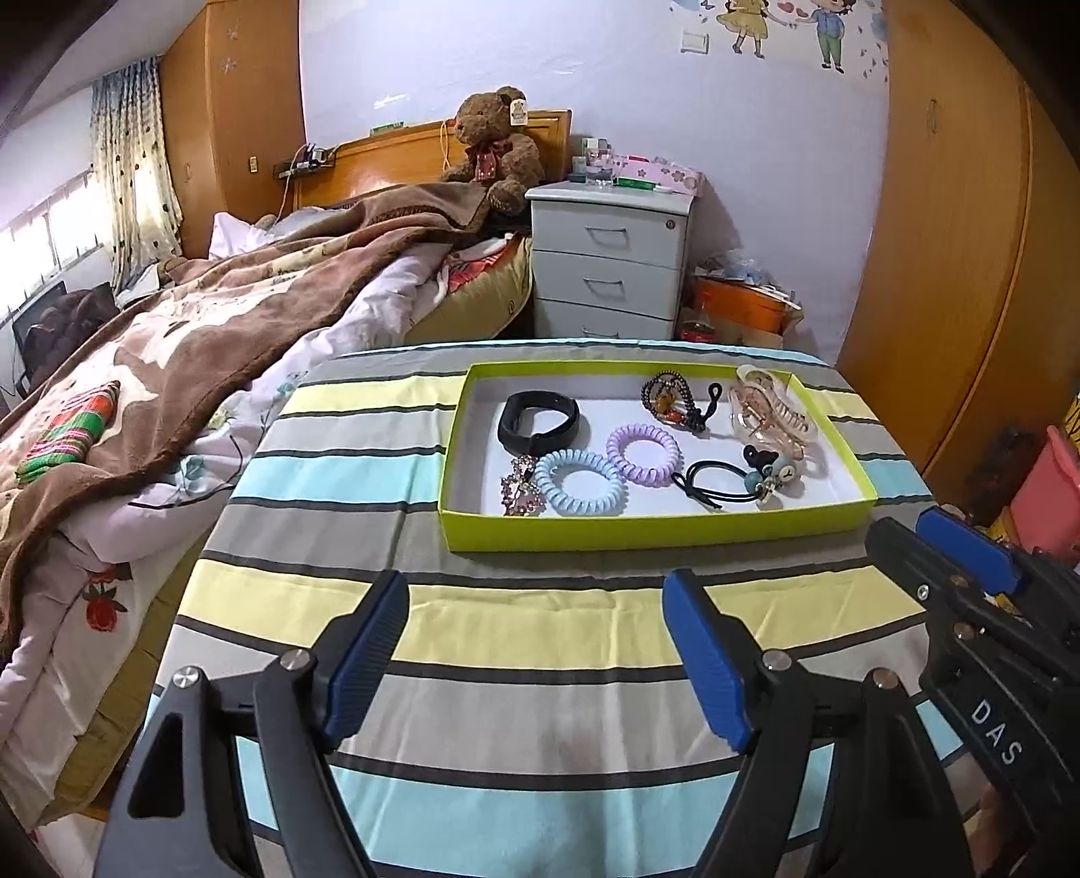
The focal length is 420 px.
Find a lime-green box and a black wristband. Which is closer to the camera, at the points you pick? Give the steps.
Lime-green box: pixel (470, 529), depth ~ 21.1 cm
Black wristband: pixel (541, 443), depth ~ 26.9 cm
Depths: 21.1 < 26.9
Closer to the camera: lime-green box
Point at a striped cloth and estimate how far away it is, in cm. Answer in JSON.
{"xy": [534, 733], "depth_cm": 15.7}
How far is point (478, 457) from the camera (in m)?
0.281
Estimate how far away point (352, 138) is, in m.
1.343
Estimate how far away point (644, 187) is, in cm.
96.6
